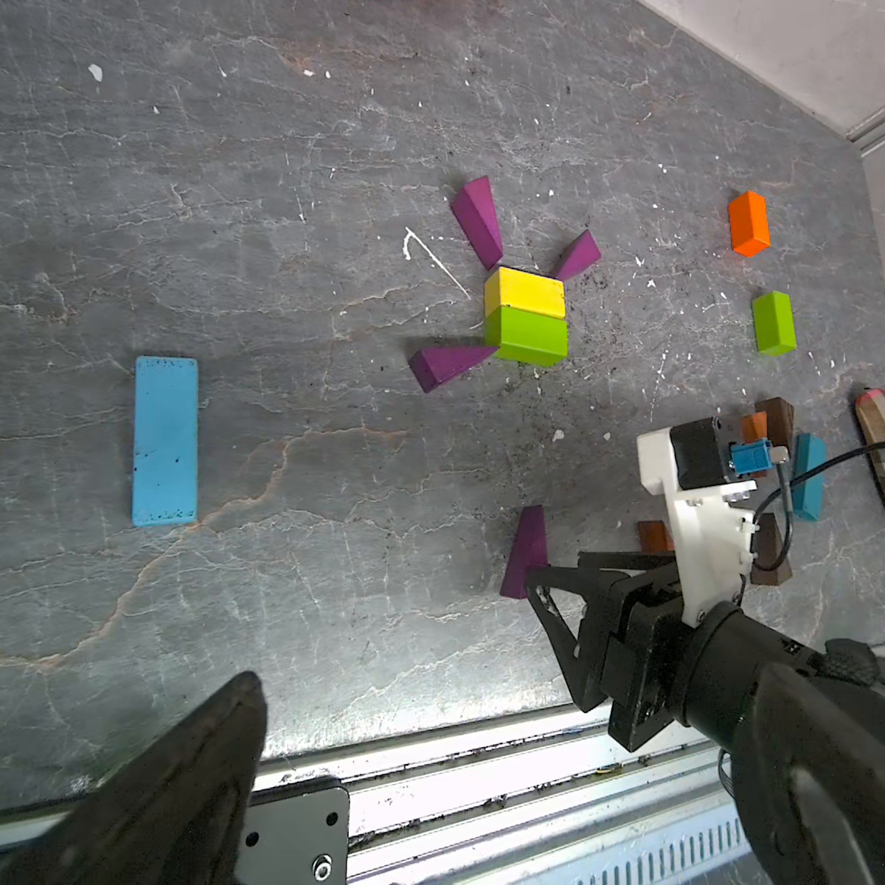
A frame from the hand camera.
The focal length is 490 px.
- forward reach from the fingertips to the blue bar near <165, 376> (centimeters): 19.2
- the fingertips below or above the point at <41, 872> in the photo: above
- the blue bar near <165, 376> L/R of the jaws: left
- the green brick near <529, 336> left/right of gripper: right
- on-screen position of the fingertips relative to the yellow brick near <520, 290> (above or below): below
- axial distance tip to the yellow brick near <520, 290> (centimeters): 32.1
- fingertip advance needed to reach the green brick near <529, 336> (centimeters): 30.2
